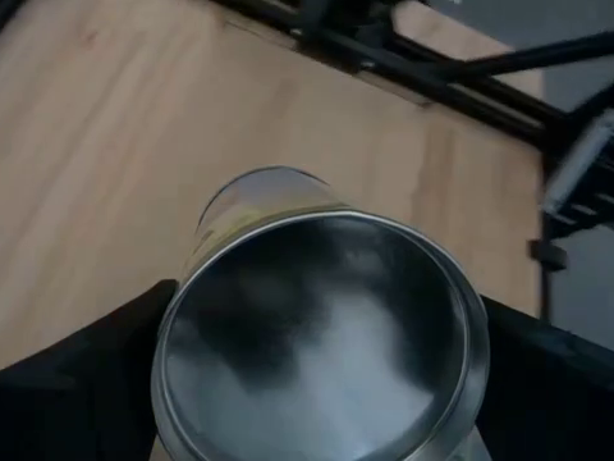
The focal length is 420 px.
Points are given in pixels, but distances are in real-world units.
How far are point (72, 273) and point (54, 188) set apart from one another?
92 mm

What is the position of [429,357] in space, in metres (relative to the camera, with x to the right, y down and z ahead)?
(0.028, 0.030, 0.097)

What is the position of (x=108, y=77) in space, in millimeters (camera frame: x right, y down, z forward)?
(-231, -178, 467)

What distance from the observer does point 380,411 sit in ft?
0.309

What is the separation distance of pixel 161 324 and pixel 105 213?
0.376 m

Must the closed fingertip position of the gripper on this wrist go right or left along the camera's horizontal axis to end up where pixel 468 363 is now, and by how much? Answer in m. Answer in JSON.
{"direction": "right", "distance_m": 0.032}

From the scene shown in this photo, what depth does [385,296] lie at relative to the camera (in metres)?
0.099

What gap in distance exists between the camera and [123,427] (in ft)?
0.225

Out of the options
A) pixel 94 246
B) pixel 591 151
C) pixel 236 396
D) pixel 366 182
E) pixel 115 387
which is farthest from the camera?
pixel 591 151

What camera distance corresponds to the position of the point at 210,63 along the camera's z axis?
0.520 m

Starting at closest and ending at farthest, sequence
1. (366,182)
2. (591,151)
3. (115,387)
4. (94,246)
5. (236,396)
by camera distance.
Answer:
(115,387) < (236,396) < (94,246) < (366,182) < (591,151)

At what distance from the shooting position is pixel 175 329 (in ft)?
0.295

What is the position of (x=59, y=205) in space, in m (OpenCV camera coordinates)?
(-0.248, -0.025, 0.400)

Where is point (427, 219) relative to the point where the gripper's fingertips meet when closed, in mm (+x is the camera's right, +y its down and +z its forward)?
(152, -34, 436)

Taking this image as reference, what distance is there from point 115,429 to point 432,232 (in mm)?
512

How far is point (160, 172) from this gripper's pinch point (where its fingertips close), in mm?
385

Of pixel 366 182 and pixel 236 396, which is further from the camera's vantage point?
pixel 366 182

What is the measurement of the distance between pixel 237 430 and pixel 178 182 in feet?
1.295

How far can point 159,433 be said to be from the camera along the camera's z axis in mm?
83

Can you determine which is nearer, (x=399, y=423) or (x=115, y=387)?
(x=115, y=387)

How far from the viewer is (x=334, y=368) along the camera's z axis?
96 mm

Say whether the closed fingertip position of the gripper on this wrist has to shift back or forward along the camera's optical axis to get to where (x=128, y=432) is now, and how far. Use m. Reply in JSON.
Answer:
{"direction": "back", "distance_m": 0.039}

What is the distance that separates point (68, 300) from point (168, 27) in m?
0.359

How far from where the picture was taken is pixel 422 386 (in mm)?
96

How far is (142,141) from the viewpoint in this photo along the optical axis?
0.453 metres

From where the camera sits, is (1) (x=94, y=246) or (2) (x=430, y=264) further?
(1) (x=94, y=246)

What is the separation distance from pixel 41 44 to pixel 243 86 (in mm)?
235
